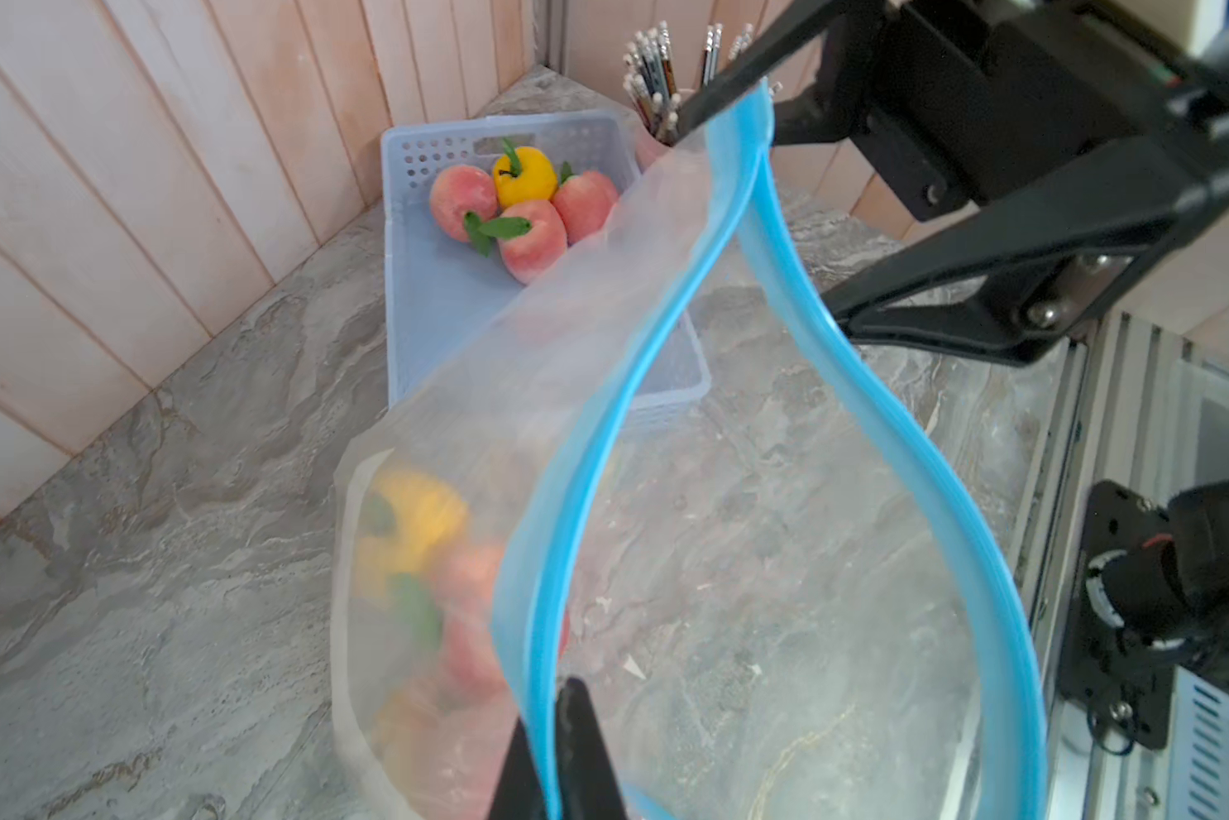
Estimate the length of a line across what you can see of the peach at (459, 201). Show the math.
Real size: about 6.9 cm
Opposite edges: (437, 223), (489, 174)
Size in the image = sqrt((489 - 437)^2 + (223 - 174)^2) = 71 px
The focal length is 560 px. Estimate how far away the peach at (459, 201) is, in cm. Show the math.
Depth = focal length * real size / size in the image = 560 * 6.9 / 71 = 54.4 cm
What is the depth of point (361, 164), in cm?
58.7
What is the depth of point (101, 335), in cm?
44.3
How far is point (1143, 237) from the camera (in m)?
0.127
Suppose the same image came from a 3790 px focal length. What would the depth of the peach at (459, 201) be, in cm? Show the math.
Depth = focal length * real size / size in the image = 3790 * 6.9 / 71 = 368.3 cm
